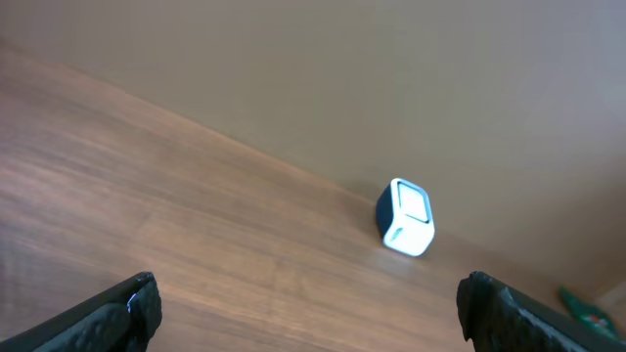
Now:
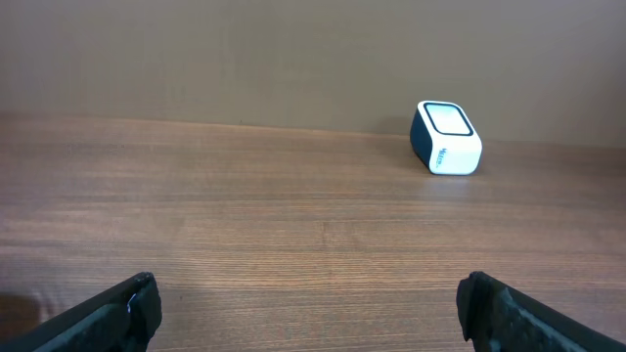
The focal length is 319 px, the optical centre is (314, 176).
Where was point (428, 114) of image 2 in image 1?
[398, 192]
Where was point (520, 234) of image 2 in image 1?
[440, 326]
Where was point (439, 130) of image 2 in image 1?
[403, 210]
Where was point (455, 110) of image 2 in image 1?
[421, 196]
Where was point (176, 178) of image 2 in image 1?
[154, 170]
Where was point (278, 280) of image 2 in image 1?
[221, 304]
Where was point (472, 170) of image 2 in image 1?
[418, 254]
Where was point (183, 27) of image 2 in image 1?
[213, 34]
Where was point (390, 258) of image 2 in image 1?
[326, 315]
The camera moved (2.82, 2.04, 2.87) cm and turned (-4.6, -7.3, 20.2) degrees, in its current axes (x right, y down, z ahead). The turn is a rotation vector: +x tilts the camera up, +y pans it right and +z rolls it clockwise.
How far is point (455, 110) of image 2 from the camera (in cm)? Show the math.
Same point in image 1: (421, 196)
Lens distortion: small
Without the rotation = (421, 196) rotated by (4.6, 7.3, -20.2) degrees = (464, 124)
Parallax in y = 124 - 110 = 14 px
Pixels from centre = 124 - 176 = -52 px
Depth = (focal length · move down - pixels from centre · move ahead) / parallax = (319 · 2.04 - (-52) · 2.87) / 14 = (650.76 - (-149.24)) / 14 = 800 / 14 = 57.1 cm
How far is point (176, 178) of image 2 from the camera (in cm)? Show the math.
Same point in image 1: (154, 170)
Lens distortion: small
Without the rotation = (154, 170) rotated by (4.6, 7.3, -20.2) degrees = (204, 192)
Parallax in x = 204 - 176 = 28 px
Pixels from centre = 204 - 314 = -110 px
Depth = (focal length · move right - pixels from centre · move ahead) / parallax = (319 · 2.82 - (-110) · 2.87) / 28 = (899.58 - (-315.7)) / 28 = 1215.28 / 28 = 43.4 cm
